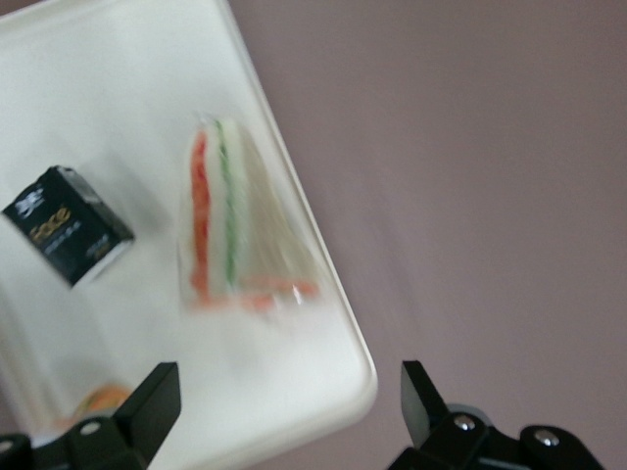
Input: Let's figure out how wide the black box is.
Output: 72 mm
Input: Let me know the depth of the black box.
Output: 264 mm
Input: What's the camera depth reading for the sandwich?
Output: 241 mm
